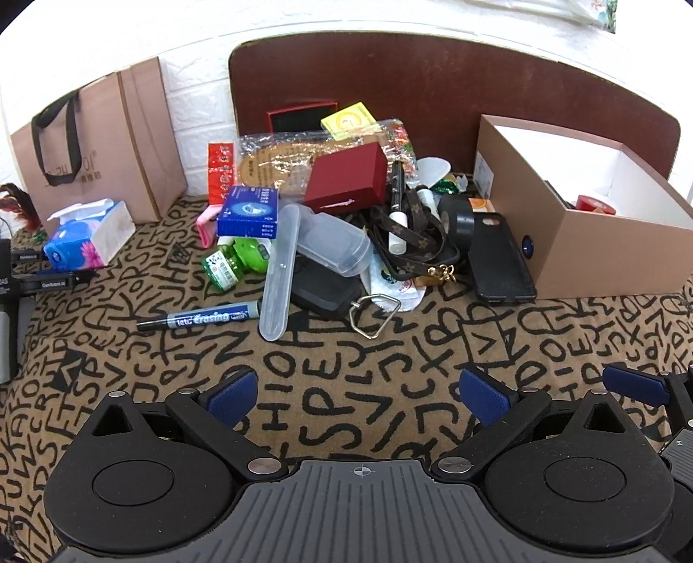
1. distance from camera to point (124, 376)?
0.249 meters
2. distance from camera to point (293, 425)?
0.228 meters
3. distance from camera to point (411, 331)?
0.290 meters
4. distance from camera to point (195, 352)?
0.272 meters
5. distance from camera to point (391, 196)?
0.327 meters
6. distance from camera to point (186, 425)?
0.072 meters
